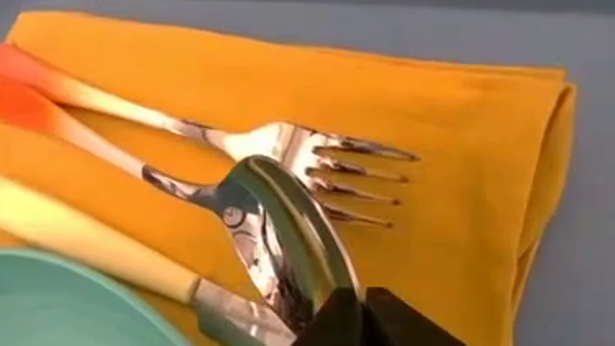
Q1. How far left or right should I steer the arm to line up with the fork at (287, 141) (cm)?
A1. Roughly 1.6 cm left.

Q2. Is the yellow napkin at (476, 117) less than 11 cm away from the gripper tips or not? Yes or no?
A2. Yes

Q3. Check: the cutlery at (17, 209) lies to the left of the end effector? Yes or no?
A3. Yes

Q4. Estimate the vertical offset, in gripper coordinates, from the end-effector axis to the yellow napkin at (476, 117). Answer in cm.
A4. It's 3.2 cm up in the gripper's frame.

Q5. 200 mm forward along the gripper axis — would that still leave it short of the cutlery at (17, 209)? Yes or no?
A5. No

